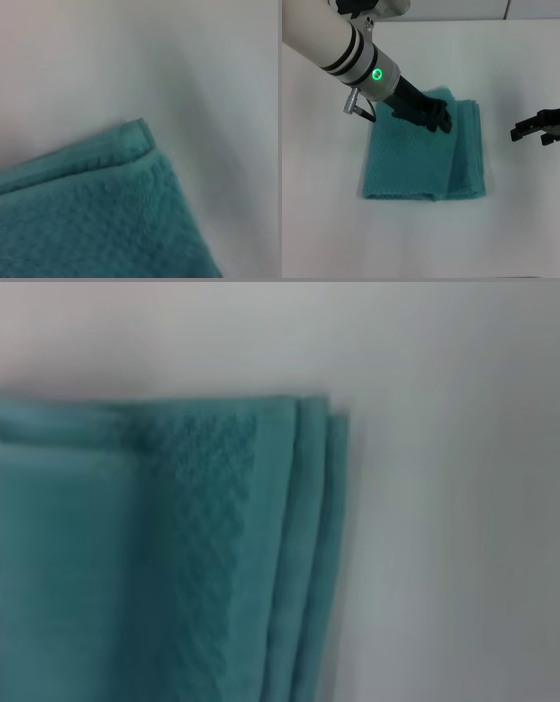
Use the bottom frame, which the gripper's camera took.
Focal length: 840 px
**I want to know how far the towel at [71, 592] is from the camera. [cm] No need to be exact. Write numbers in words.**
Twenty-five centimetres.

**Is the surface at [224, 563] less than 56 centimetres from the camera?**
Yes.

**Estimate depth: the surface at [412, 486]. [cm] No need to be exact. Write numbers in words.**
Twenty-five centimetres.

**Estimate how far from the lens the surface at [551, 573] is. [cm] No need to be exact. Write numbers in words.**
Twenty-four centimetres.

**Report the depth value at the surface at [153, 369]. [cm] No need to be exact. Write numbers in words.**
Twenty-eight centimetres.

